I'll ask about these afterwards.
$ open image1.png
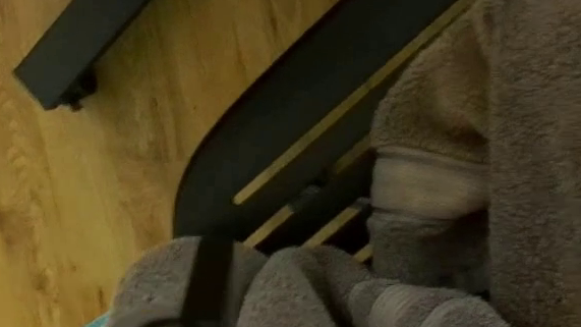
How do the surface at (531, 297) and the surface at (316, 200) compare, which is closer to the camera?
The surface at (531, 297) is closest.

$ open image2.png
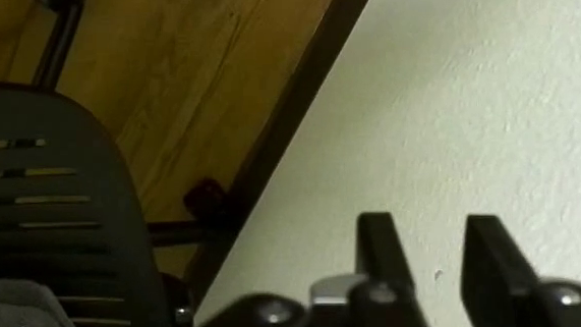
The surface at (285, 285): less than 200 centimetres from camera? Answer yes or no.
yes

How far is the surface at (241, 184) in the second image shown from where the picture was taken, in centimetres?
About 123.8 centimetres.

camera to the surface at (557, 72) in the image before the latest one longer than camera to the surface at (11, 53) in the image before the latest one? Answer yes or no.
no

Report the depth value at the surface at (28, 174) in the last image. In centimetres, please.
I'd estimate 61.4 centimetres.

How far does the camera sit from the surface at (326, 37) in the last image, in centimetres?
The camera is 114.5 centimetres from the surface at (326, 37) in the last image.

